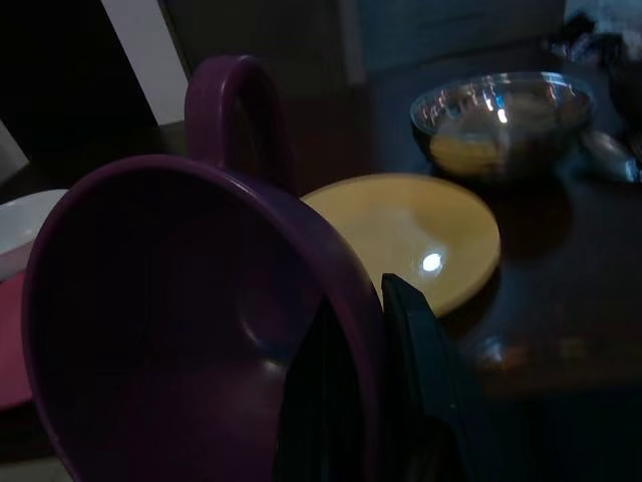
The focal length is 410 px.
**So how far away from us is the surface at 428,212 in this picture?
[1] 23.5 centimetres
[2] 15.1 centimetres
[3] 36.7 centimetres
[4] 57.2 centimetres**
3

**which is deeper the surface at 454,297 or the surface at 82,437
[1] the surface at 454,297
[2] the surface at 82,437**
1

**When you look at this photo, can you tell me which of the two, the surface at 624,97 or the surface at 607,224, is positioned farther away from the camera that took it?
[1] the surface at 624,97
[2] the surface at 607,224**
1

